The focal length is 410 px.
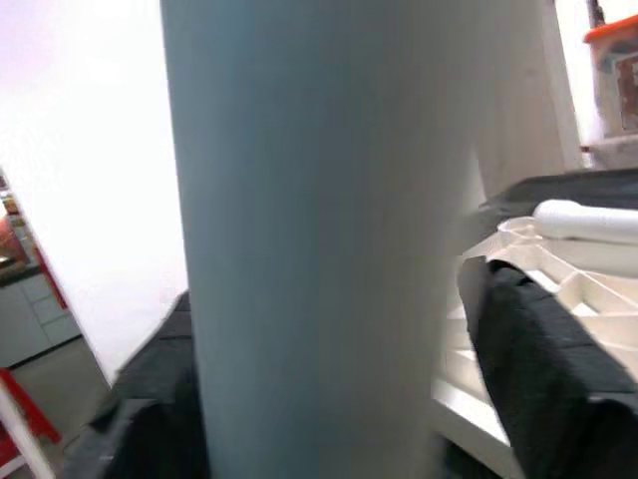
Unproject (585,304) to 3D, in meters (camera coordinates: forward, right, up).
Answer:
(0.392, 0.263, -0.068)

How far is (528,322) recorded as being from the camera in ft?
0.225

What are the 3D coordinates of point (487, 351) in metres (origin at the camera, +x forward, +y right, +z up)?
(0.081, 0.034, -0.023)

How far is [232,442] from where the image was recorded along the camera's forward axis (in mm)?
60

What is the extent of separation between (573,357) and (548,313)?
12 millimetres

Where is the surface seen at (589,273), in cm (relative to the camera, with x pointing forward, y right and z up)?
(41.5, 28.2, -3.9)

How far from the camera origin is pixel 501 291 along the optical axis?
0.252 feet

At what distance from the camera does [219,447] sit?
62 millimetres

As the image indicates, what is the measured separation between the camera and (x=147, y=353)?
0.065m

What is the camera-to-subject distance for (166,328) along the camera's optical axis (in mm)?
69

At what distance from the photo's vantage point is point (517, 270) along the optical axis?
0.092m

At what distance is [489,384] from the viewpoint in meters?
0.081

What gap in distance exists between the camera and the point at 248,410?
0.058 meters
